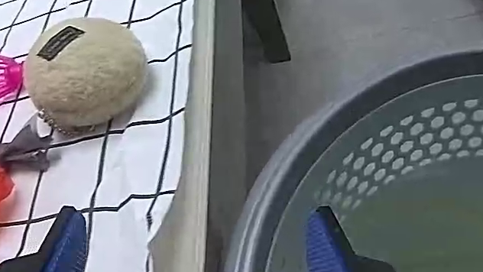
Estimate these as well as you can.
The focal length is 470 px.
Is a leftward sweep from the image centre the one that risks meeting the beige round cushion @ (85, 70)? Yes.
Hit the beige round cushion @ (85, 70) sideways toward the farthest side edge of the frame. Which way is that, right or left? Right.
